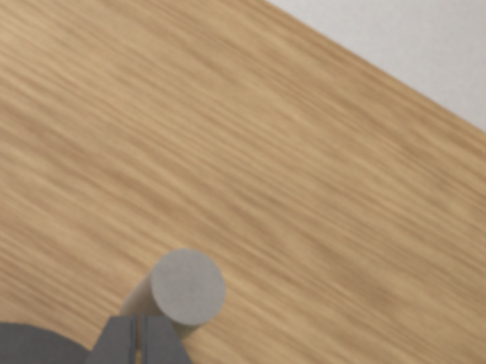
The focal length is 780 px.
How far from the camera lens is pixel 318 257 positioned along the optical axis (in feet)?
1.182

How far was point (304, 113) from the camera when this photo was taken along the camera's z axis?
392mm

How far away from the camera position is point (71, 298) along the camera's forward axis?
307 mm

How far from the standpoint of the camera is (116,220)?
0.329 m

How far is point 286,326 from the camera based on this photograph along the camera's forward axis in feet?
1.114

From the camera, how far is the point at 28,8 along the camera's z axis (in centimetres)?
35.5

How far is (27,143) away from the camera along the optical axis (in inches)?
12.88
